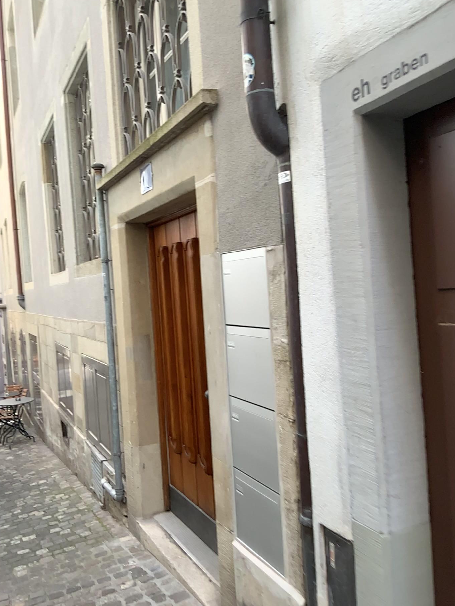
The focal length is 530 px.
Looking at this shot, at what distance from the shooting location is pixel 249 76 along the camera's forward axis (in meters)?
1.76

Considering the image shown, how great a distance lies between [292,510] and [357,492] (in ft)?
1.40

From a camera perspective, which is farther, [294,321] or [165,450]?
[165,450]

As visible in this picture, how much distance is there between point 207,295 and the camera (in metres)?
2.48

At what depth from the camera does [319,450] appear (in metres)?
1.74

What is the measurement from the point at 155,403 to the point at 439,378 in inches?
107

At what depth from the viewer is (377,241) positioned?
4.96 ft

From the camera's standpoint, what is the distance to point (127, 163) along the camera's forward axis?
11.1 ft

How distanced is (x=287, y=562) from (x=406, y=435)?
79cm

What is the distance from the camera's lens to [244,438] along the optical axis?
227cm

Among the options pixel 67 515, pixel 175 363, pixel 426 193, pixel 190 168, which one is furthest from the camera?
pixel 67 515

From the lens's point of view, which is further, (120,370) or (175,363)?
(120,370)

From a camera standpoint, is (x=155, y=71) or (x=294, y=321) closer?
(x=294, y=321)

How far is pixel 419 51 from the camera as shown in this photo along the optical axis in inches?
49.6

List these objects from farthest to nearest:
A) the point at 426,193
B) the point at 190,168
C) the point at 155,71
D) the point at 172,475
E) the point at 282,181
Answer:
the point at 172,475, the point at 155,71, the point at 190,168, the point at 282,181, the point at 426,193

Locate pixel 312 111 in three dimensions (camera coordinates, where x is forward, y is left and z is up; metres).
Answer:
(1.65, -0.26, 0.59)

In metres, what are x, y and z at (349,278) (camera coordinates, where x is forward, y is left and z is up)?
(1.56, -0.36, 0.07)

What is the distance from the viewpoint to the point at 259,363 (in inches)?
83.7

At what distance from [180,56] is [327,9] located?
144cm

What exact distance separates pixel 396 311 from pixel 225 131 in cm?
115

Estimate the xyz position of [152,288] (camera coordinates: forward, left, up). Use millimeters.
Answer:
(3759, 526, 102)

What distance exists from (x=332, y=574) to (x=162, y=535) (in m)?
2.07

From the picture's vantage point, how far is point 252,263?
2121 mm
